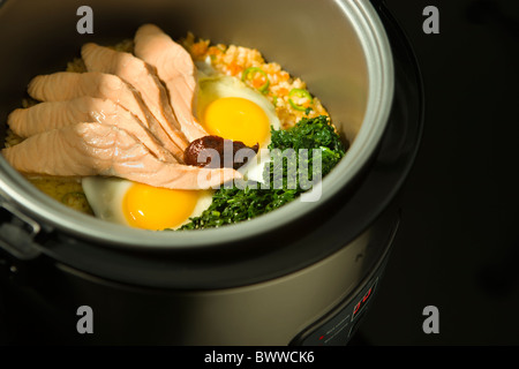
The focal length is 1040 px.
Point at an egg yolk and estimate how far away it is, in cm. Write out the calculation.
Position in the image: (158, 206)
Edge pixels: (123, 208), (195, 205)
Size in the image = sqrt((195 - 123)^2 + (208 - 205)^2) = 72 px
Real size: about 3.9 cm
Depth = focal length * real size / size in the image = 1040 * 3.9 / 72 = 56.3 cm
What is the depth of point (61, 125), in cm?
60.5
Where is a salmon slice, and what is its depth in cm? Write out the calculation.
Position in the image: (83, 114)
Edge pixels: (10, 113), (177, 160)
Size in the image = sqrt((177 - 10)^2 + (160 - 113)^2) = 173 px
Real size: about 10.0 cm
Depth = focal length * real size / size in the image = 1040 * 10.0 / 173 = 60.1 cm
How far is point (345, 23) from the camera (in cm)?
56.4
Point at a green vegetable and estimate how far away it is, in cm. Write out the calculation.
Position in the image: (277, 172)
Edge pixels: (181, 228), (335, 130)
Size in the image = sqrt((335 - 181)^2 + (228 - 130)^2) = 183 px
Real size: about 9.9 cm
Depth = focal length * real size / size in the image = 1040 * 9.9 / 183 = 56.3 cm
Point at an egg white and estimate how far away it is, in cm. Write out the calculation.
Position in the image: (114, 197)
Edge pixels: (84, 193), (207, 208)
Size in the image = sqrt((207 - 84)^2 + (208 - 193)^2) = 124 px
Real size: about 6.9 cm
Depth = focal length * real size / size in the image = 1040 * 6.9 / 124 = 57.9 cm
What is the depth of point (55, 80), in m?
0.622
